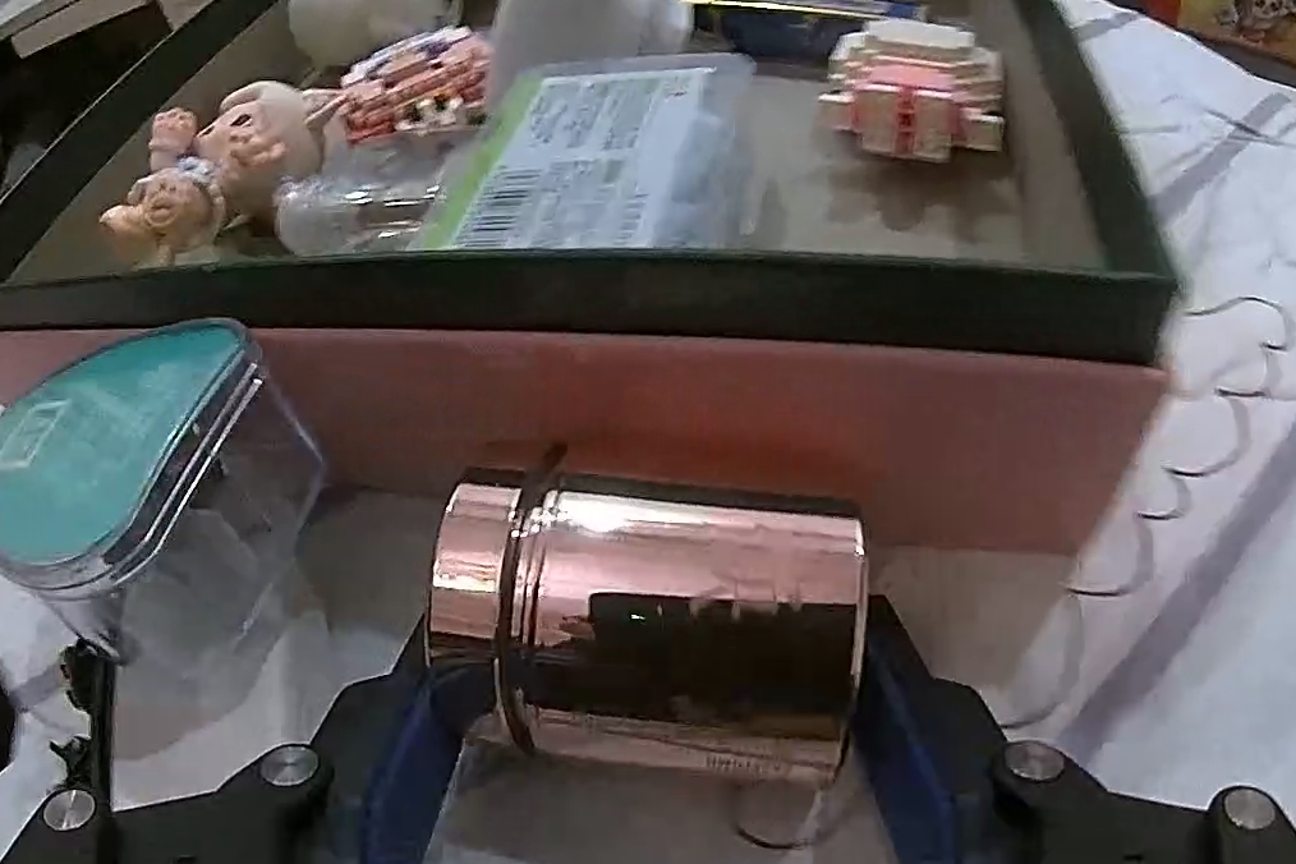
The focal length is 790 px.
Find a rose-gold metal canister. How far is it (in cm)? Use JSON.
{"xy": [623, 621], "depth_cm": 8.7}
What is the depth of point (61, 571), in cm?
8.2
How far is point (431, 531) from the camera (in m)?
0.143
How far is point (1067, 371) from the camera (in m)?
0.087
